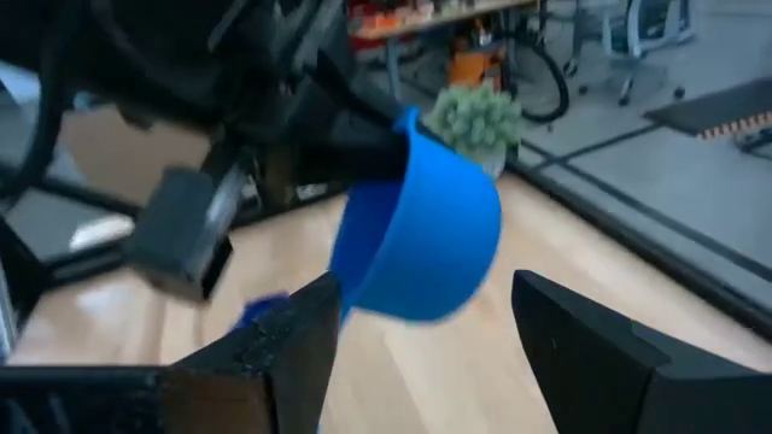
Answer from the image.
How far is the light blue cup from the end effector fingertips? About 30 mm
